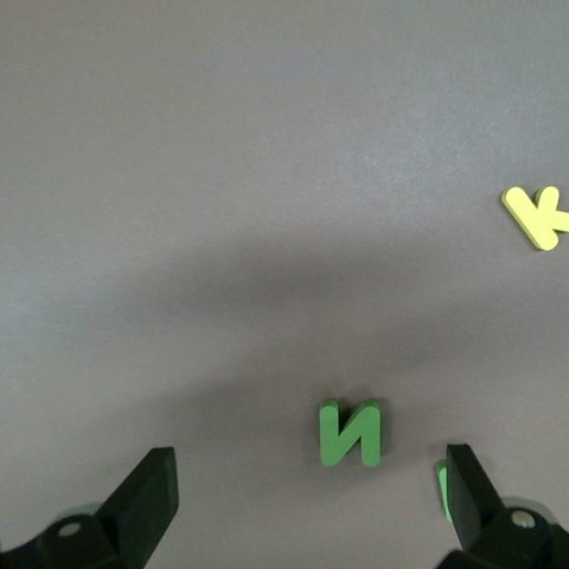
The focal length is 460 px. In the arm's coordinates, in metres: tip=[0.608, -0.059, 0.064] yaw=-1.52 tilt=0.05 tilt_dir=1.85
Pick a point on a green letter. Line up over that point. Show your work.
Green letter: pixel (362, 427)
Where the gripper would land: (326, 388)
Error right in the picture: about 0.018 m
Error up in the picture: about -0.017 m
Picture right, in the arm's axes = (cos(yaw), sin(yaw)) = (cos(-1.52), sin(-1.52)) = (0.051, -0.999)
Picture up, in the arm's axes = (-sin(yaw), cos(yaw)) = (0.999, 0.051)
Move = error right * picture right + error up * picture up = 0.018 * (0.051, -0.999) + (-0.017) * (0.999, 0.051) = (-0.016, -0.019) m
Goal = tip + move = (0.608, -0.059) + (-0.016, -0.019) = (0.592, -0.078) m
Distance to move = sqrt((-0.016)^2 + (-0.019)^2) = 0.025 m
Lined up before the move (within 0.02 m)? 0.025 >= 0.02, so no
